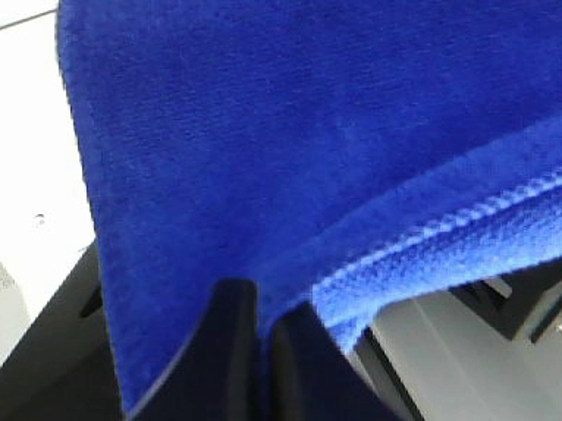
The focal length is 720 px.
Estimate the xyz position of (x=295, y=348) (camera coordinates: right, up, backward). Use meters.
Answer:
(0.002, -0.018, -0.095)

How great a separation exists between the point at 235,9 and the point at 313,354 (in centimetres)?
8.2

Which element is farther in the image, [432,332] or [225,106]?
[432,332]

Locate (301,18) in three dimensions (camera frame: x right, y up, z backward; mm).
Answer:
(4, 41, -151)

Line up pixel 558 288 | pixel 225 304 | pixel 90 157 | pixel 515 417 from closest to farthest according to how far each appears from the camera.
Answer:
pixel 225 304 → pixel 90 157 → pixel 558 288 → pixel 515 417

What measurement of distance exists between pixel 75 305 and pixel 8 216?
0.569 ft

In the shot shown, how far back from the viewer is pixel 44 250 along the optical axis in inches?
17.81

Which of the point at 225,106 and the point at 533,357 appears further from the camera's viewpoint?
the point at 533,357

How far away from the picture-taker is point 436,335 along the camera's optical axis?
1.195 ft

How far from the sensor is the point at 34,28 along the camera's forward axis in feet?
1.045

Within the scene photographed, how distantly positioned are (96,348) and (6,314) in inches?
48.47

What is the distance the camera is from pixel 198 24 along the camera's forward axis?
0.478 ft

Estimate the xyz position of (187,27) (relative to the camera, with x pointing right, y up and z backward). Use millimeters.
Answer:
(-19, 38, -145)

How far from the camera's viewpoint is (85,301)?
26.9cm

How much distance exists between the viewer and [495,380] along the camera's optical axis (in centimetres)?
35.6

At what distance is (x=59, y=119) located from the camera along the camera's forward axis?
1.221ft

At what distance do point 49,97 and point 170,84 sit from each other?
236 mm

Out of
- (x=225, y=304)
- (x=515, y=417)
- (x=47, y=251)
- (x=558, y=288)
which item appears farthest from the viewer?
(x=47, y=251)

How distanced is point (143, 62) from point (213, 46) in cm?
1.5

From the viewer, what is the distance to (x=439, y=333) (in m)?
0.364

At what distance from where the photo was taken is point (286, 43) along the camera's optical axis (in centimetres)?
15.0

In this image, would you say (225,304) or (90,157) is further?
(90,157)
